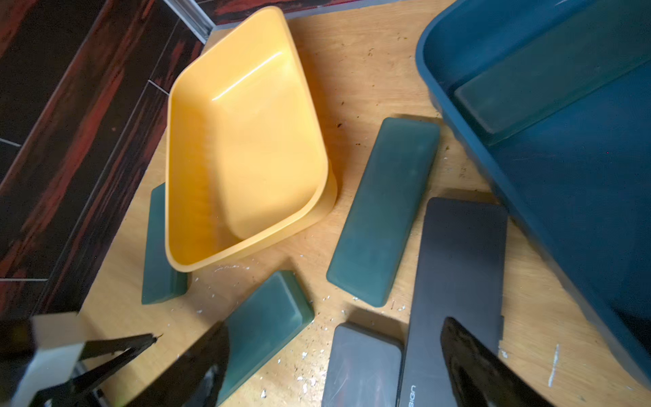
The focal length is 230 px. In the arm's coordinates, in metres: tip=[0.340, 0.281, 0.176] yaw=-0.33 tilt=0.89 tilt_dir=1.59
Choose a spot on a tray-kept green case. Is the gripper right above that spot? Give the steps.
Tray-kept green case: at (546, 81)
Spot straight below the gripper: (397, 309)
Offset right in the image ≈ 0.158 m
Offset up in the image ≈ 0.189 m
Image right, in the arm's axes = (cos(yaw), sin(yaw)) = (cos(-0.33), sin(-0.33)) = (0.946, -0.324)
Image up, in the arm's axes = (-sin(yaw), cos(yaw)) = (0.324, 0.946)
Move = offset right * image right + offset up * image up = 0.158 * (0.946, -0.324) + 0.189 * (0.324, 0.946) = (0.211, 0.128) m
New position = tip + move = (0.340, 0.281) + (0.211, 0.128) = (0.551, 0.409) m
Distance to move = sqrt(0.211^2 + 0.128^2) = 0.247 m
Lined up (within 0.02 m)? 0.247 >= 0.02, so no
